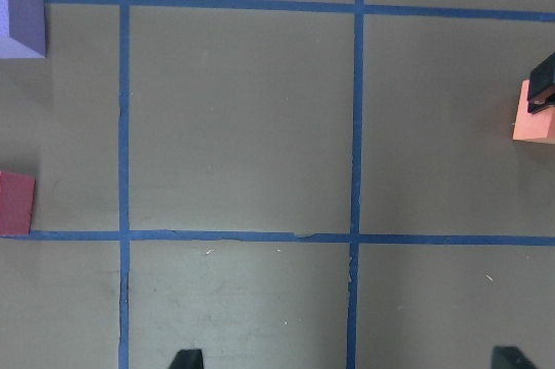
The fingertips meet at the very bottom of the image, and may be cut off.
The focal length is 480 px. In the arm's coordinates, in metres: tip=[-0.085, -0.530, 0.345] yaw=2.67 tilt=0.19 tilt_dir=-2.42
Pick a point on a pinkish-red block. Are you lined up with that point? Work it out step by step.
Pinkish-red block: pixel (5, 193)
Going straight down, the gripper lands at: (309, 269)
Error right in the image: about -0.283 m
Error up in the image: about 0.081 m
Image right, in the arm's axes = (cos(yaw), sin(yaw)) = (cos(2.67), sin(2.67)) = (-0.891, 0.454)
Image up, in the arm's axes = (-sin(yaw), cos(yaw)) = (-0.454, -0.891)
Move = error right * image right + error up * image up = -0.283 * (-0.891, 0.454) + 0.081 * (-0.454, -0.891) = (0.215, -0.201) m
New position = tip + move = (-0.085, -0.530) + (0.215, -0.201) = (0.130, -0.731) m
Distance to move = sqrt(0.215^2 + (-0.201)^2) = 0.294 m
Lined up (within 0.02 m)? 0.294 >= 0.02, so no
